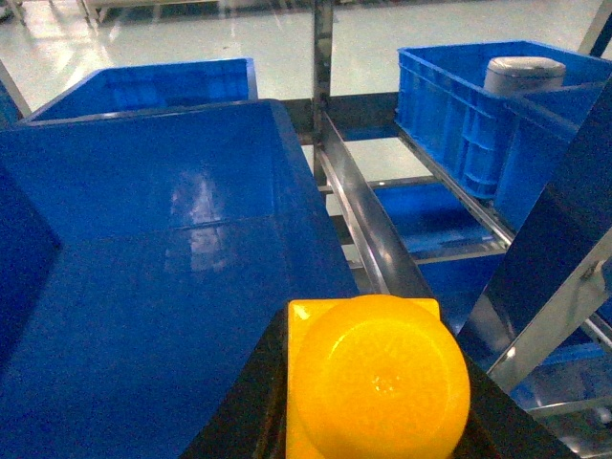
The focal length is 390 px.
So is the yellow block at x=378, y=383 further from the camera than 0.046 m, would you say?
Yes
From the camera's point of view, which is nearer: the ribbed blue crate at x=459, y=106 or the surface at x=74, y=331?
Of the ribbed blue crate at x=459, y=106 and the surface at x=74, y=331, the one in front from the camera's view is the surface at x=74, y=331.
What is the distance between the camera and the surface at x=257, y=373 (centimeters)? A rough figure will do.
Along the camera's viewing axis, the surface at x=257, y=373 is 7 cm out.
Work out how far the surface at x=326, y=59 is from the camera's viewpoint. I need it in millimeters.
From the viewpoint of this photo, the surface at x=326, y=59 is 828 mm away.
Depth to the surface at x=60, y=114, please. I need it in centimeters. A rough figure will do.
The surface at x=60, y=114 lies at roughly 61 cm from the camera.
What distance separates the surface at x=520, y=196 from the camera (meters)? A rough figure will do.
The distance between the lens and the surface at x=520, y=196 is 0.53 m.
